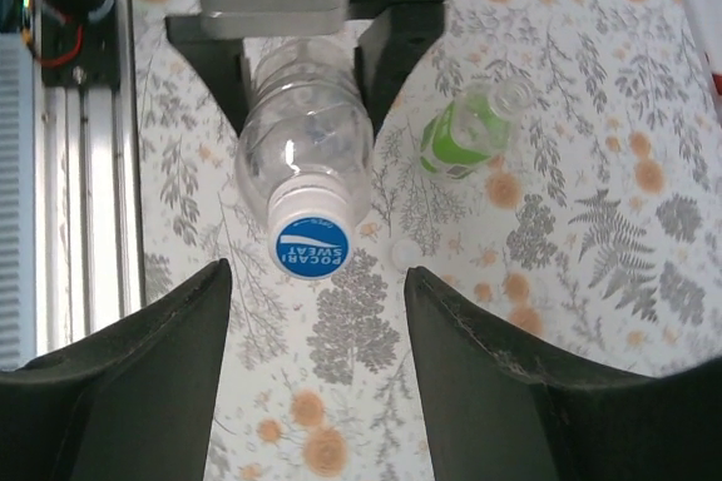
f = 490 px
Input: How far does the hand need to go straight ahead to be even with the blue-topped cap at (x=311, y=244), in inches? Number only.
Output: 0.6
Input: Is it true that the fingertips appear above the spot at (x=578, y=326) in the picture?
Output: yes
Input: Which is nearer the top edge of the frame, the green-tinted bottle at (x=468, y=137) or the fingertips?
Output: the green-tinted bottle at (x=468, y=137)
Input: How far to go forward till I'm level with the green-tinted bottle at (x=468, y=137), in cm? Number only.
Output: 24.5
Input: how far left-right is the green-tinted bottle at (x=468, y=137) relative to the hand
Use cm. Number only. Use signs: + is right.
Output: 12.6
